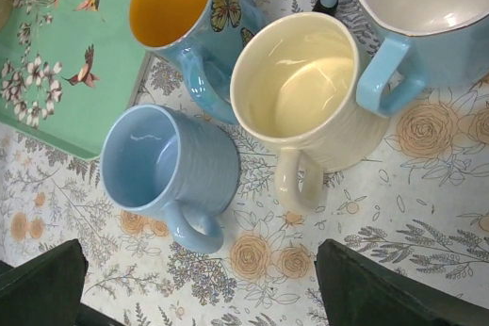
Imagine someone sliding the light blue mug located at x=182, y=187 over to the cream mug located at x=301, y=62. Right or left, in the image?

right

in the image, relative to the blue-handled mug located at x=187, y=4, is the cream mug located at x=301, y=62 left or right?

right

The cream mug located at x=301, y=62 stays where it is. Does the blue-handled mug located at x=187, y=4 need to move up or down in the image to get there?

down

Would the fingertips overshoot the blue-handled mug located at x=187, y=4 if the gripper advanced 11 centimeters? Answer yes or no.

No

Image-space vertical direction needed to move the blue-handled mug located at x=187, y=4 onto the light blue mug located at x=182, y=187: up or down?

down

